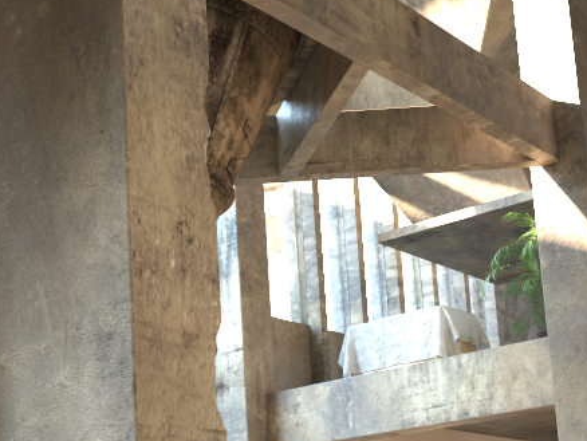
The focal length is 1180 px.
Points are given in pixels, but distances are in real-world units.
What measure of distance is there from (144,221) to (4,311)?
3.22 ft

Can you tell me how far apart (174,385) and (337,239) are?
49.4 m

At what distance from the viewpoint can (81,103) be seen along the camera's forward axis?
6.01 meters

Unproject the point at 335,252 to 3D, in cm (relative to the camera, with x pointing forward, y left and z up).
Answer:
(5535, -197, -154)

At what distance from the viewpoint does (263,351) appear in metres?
14.4

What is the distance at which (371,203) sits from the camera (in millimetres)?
56653

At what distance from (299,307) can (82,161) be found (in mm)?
47518

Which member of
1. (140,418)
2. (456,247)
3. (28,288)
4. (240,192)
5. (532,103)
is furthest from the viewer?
(456,247)

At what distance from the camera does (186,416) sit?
5571 millimetres

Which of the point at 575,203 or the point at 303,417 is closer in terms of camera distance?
the point at 575,203

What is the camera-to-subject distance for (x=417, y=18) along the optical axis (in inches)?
405

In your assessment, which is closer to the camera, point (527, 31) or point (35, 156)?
point (35, 156)

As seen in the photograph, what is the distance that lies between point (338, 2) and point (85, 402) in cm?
474

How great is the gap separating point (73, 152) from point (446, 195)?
10.2 meters

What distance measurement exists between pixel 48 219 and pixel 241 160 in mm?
4169

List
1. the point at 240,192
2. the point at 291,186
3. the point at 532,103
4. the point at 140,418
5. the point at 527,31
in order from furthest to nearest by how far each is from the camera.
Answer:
the point at 291,186
the point at 240,192
the point at 527,31
the point at 532,103
the point at 140,418

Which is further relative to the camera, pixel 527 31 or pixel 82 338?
pixel 527 31

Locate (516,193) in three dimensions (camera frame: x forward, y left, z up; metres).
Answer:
(15.22, -2.85, 0.33)

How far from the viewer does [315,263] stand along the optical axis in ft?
51.3

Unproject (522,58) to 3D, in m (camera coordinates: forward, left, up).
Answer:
(12.59, -2.38, 1.66)

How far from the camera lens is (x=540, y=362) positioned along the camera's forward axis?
1208cm

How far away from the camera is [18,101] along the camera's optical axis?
6.35 m

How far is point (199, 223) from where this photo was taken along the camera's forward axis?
6001mm
